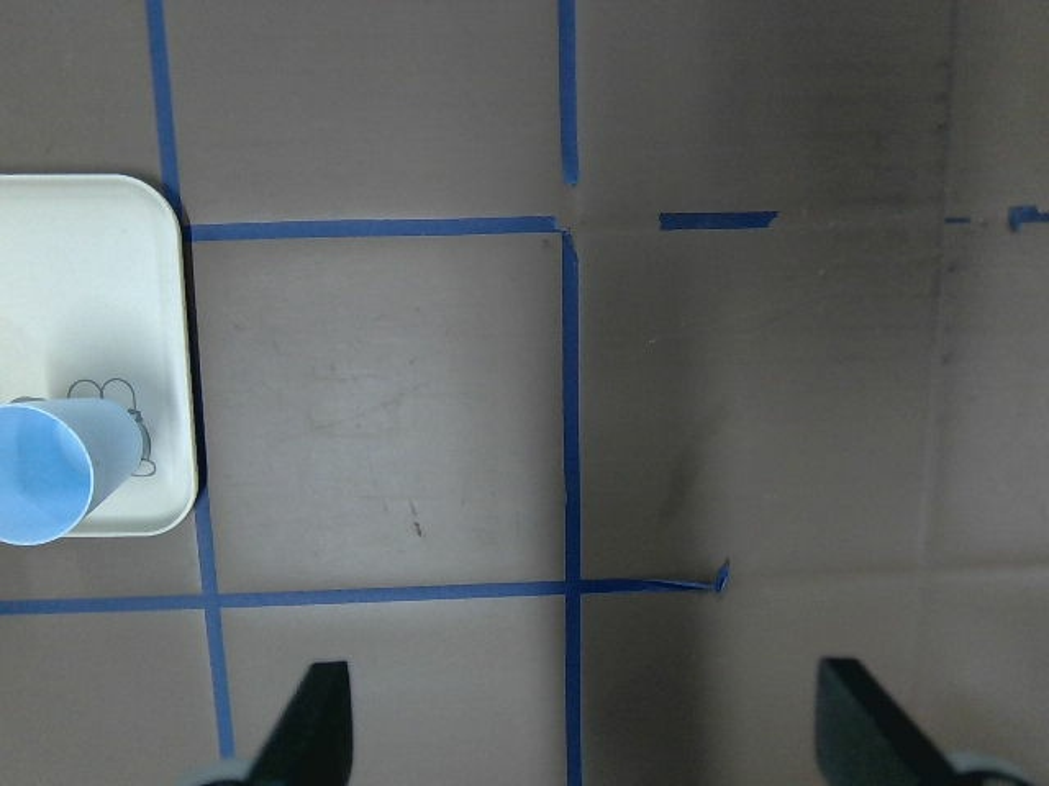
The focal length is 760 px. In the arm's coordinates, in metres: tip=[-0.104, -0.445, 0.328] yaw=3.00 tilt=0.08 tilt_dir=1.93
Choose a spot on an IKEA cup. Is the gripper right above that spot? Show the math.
IKEA cup: pixel (49, 482)
Where the gripper would land: (529, 397)
Error right in the picture ≈ -0.287 m
Error up in the picture ≈ -0.041 m
Picture right, in the arm's axes = (cos(yaw), sin(yaw)) = (cos(3.00), sin(3.00)) = (-0.990, 0.141)
Picture up, in the arm's axes = (-sin(yaw), cos(yaw)) = (-0.141, -0.990)
Move = error right × picture right + error up × picture up = -0.287 × (-0.990, 0.141) + (-0.041) × (-0.141, -0.990) = (0.290, 0.000) m
Target = tip + move = (-0.104, -0.445) + (0.290, 0.000) = (0.186, -0.445) m
Distance to move = √(0.290² + 0.000²) = 0.290 m
Lined up (within 0.02 m)? 0.290 ≥ 0.02, so no
